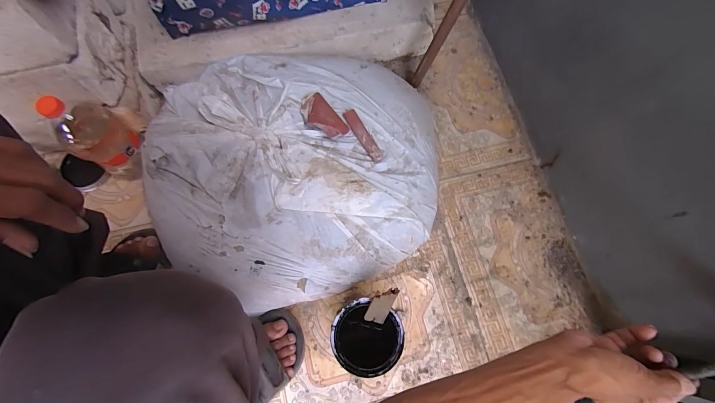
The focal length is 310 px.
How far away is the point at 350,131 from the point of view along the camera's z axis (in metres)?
0.537

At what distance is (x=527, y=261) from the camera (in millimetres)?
593

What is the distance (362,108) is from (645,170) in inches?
17.06

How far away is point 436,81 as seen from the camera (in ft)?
2.298

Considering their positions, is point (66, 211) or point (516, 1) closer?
point (66, 211)

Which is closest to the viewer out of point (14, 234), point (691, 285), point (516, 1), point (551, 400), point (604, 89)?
point (14, 234)

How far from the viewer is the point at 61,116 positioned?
0.474 meters

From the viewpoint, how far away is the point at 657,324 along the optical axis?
455mm

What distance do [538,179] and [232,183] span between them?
1.958 feet

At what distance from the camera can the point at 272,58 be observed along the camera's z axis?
592 mm

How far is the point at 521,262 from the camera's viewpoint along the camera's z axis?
59.2cm

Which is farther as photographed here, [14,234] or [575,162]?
[575,162]

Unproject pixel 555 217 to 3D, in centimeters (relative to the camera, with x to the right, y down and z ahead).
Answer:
(39.7, 3.1, 62.0)

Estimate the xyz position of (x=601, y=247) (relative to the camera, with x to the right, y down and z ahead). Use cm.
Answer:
(42.0, 7.8, 53.2)

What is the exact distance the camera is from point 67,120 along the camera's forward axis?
48.6 centimetres

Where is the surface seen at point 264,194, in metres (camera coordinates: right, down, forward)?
(-0.153, -0.011, 0.510)

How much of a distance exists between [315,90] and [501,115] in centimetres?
41.2

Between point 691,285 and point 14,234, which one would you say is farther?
point 691,285

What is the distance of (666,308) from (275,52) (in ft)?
2.522

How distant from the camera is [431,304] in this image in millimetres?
571

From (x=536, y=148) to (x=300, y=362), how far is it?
619 millimetres

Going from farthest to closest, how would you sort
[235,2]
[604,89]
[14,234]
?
[235,2]
[604,89]
[14,234]

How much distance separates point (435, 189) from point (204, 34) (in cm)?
53.9
